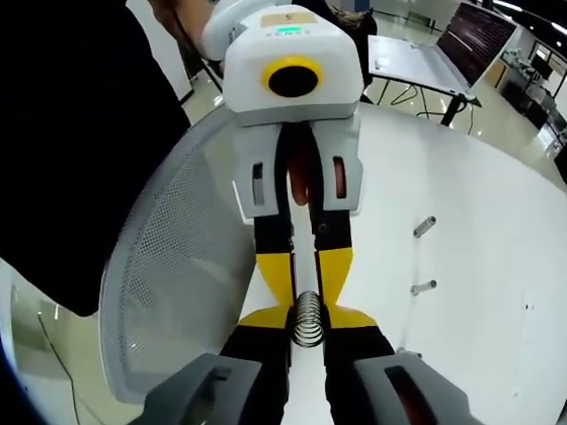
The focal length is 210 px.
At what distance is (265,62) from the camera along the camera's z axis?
0.253 feet

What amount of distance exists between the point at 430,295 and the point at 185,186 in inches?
15.81

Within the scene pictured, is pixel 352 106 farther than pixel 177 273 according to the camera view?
No

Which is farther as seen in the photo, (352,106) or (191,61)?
(191,61)

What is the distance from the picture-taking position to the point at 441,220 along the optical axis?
1.052ft

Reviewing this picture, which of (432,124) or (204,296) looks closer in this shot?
(204,296)

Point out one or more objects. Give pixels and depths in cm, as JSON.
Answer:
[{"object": "spring", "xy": [310, 318], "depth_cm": 10.8}]

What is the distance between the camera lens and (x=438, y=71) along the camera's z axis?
1.127ft

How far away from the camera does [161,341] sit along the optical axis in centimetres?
23.2

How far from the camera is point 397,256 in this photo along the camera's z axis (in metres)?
0.302

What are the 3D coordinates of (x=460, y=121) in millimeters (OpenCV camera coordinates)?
(1867, -999, 1563)

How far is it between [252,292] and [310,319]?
0.693ft

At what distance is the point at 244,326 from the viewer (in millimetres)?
85

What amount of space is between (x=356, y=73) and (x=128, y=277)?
11.29 inches

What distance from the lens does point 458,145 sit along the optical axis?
16.19 inches

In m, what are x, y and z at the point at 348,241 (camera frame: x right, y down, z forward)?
(0.038, 0.017, 0.121)

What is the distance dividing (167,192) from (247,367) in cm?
24.4

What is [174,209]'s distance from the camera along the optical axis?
0.261 m
